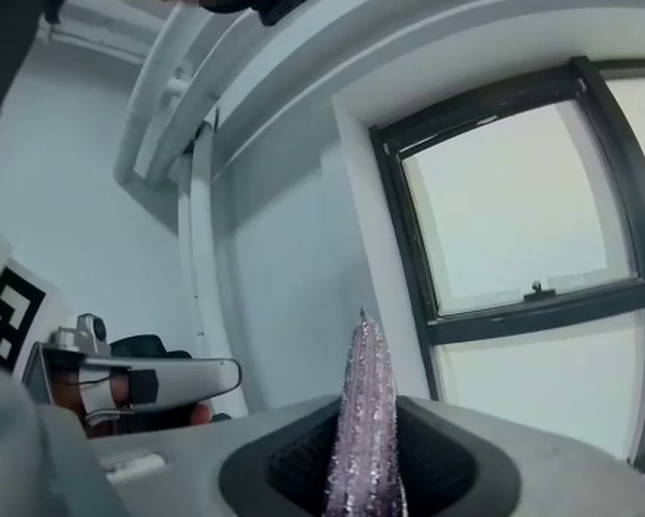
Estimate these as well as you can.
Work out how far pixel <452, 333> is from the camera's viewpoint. That's 67.4 cm.
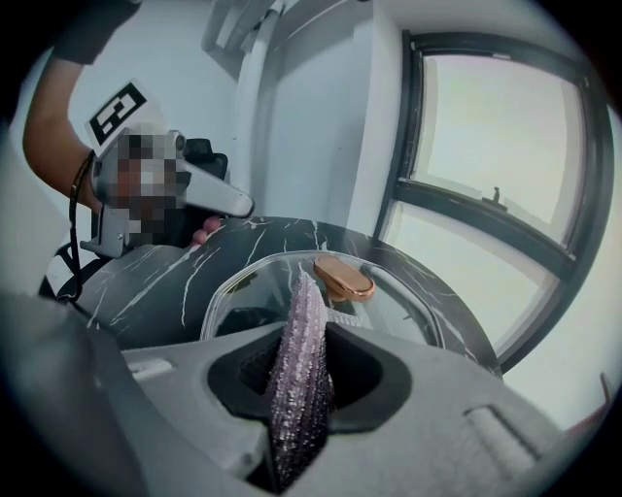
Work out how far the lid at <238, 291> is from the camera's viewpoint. That's 18.8 cm.
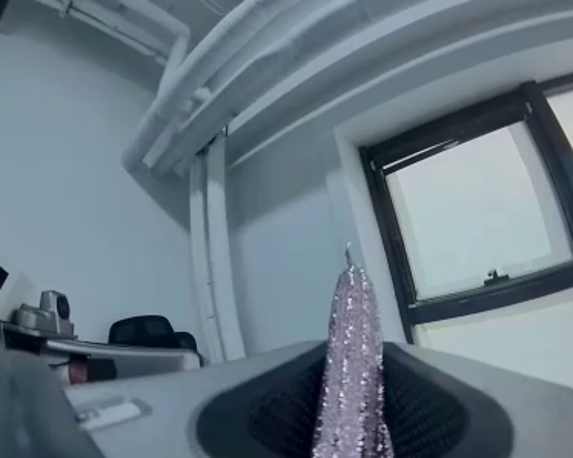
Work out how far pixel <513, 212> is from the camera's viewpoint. That's 68.3 cm.
